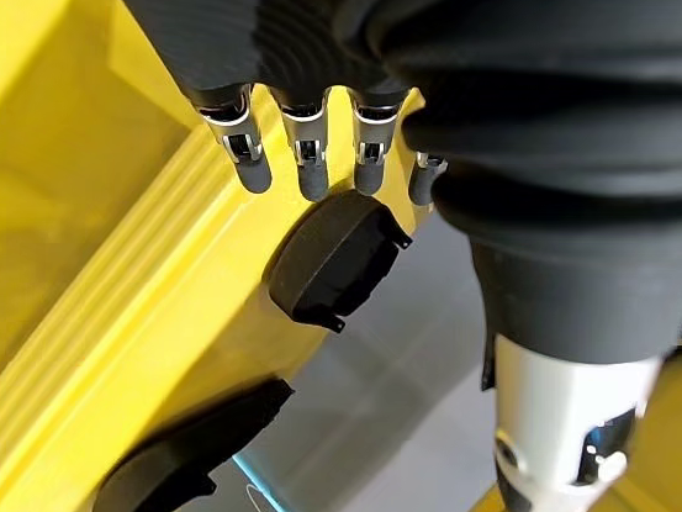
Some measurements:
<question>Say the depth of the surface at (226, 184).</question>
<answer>The depth is 23.5 cm.</answer>
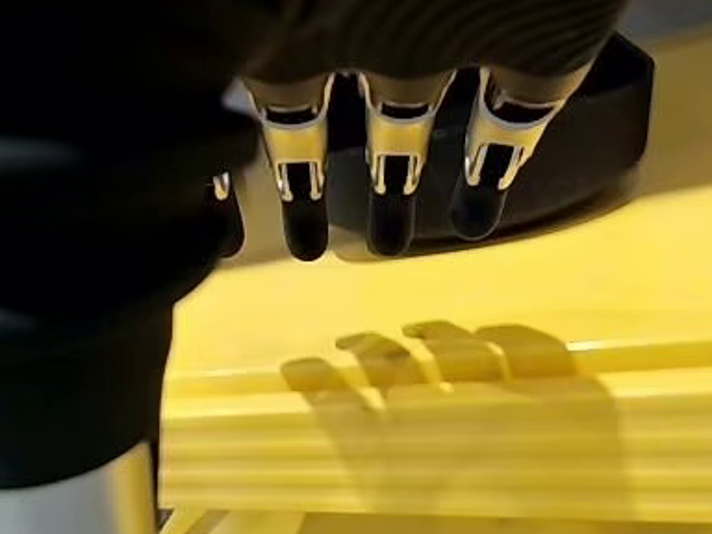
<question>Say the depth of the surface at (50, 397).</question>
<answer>The depth is 5.9 cm.</answer>
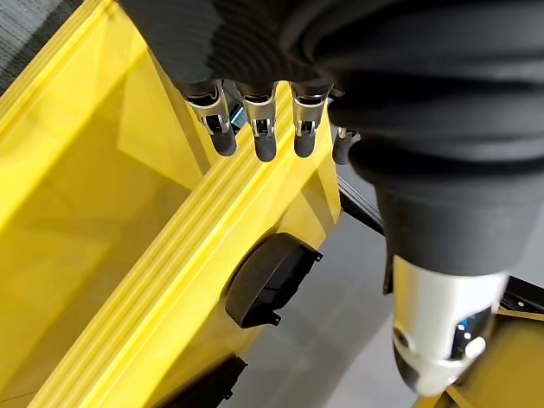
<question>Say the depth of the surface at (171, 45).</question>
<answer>The depth is 8.8 cm.</answer>
